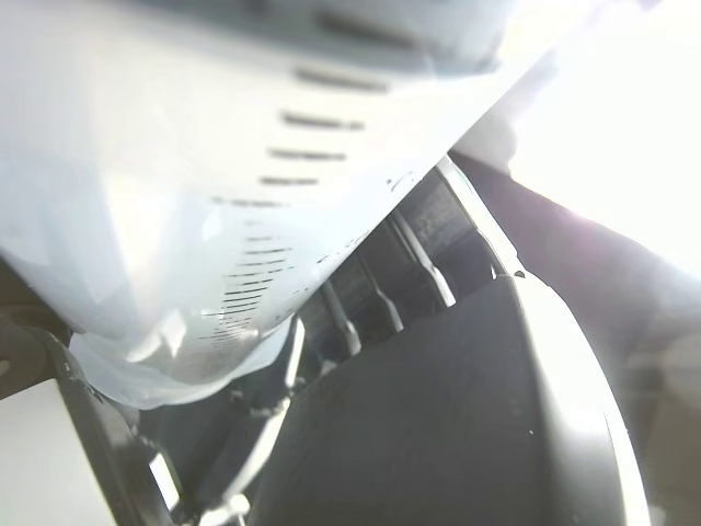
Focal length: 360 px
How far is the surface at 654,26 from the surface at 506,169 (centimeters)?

about 20.0 cm

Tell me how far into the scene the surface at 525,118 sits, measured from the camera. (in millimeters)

about 412 mm

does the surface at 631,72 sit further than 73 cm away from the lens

nope

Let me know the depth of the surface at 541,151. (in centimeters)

about 43.9 cm

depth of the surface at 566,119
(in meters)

about 0.398 m

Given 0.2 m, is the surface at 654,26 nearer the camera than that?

nope

